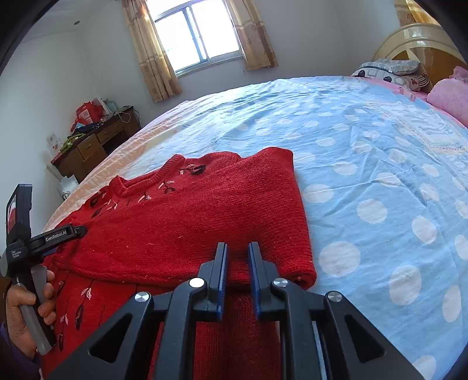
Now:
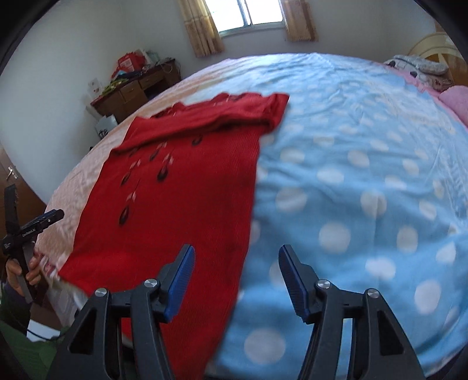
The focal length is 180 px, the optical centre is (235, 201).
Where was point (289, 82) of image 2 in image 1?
[273, 123]
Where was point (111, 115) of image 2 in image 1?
[72, 175]
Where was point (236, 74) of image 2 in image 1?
[195, 119]
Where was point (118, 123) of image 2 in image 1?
[79, 183]
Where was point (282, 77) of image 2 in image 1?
[258, 115]
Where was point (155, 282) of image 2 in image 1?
on the gripper
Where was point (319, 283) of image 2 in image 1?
on the gripper
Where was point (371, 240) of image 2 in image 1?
out of view
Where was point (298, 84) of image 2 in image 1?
[289, 124]
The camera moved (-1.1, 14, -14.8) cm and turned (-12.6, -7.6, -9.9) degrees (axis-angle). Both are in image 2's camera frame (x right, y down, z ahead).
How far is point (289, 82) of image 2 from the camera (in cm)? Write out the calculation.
Match in image 1: (273, 123)
Lens distortion: too large to triangulate
Depth ≈ 40.7 cm
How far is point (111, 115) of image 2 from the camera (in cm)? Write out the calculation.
Match in image 1: (72, 175)
Lens distortion: too large to triangulate
Depth ≈ 142.7 cm
